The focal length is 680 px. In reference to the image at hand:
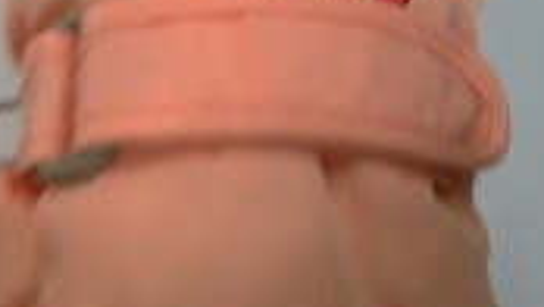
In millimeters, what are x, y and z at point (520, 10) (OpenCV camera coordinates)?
(72, -42, 206)

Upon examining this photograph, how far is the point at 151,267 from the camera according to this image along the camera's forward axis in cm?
8.1

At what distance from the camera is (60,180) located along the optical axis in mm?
88

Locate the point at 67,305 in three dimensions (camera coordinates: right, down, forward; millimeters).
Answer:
(-25, 18, 81)

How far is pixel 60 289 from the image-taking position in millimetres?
82

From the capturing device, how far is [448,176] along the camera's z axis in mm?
101

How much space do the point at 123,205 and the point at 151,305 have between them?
13 mm

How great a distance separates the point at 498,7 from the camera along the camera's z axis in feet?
0.673

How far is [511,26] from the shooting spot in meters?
0.204

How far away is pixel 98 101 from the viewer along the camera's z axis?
0.090m

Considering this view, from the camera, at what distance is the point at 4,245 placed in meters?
0.086

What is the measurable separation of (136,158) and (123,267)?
1.5cm

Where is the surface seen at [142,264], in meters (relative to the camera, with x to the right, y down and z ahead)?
(-0.016, 0.013, 0.081)

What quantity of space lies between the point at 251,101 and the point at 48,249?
1.27 inches

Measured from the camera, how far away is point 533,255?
0.620ft
